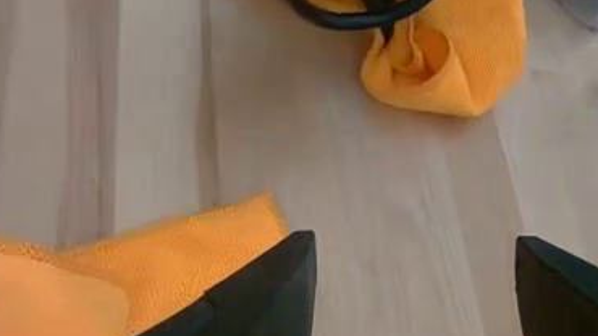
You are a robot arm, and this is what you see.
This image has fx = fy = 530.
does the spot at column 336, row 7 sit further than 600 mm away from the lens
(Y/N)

N

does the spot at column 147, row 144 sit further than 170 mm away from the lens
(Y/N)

Y

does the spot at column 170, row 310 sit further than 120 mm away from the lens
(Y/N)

Y

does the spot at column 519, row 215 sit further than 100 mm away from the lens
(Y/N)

Y

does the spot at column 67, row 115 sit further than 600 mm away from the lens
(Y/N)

N

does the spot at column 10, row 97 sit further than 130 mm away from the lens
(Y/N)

Y

